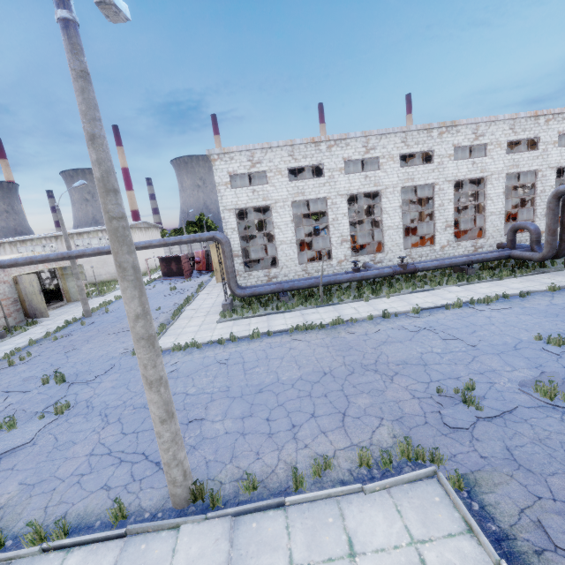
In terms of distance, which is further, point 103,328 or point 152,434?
point 103,328

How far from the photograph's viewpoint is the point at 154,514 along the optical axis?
5633mm

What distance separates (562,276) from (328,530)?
67.3 ft

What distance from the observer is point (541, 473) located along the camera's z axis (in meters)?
5.41

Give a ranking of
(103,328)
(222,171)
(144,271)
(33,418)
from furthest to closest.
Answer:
(144,271)
(222,171)
(103,328)
(33,418)

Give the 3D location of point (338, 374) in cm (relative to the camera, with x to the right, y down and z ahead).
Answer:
(193, 317, 971)

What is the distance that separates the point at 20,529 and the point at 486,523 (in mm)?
8789

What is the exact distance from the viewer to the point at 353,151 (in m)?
22.1

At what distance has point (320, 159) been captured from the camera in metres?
22.0

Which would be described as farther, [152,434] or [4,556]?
[152,434]

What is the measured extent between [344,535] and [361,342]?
25.0 feet

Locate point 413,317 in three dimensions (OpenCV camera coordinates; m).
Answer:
(6.37, 1.69, 13.73)

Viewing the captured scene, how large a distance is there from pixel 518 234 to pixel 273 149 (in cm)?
2222

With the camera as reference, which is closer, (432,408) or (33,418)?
(432,408)

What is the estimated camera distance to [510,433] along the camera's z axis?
253 inches

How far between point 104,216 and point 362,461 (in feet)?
22.6

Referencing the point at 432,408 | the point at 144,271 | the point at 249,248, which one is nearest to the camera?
the point at 432,408

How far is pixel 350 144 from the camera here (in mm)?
21938

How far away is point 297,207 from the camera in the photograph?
39.4 meters

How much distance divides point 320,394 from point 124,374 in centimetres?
841

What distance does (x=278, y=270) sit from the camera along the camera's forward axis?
2338cm

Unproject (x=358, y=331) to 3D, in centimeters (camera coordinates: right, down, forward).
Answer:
(351, 225, 1298)

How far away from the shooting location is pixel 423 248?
2405cm
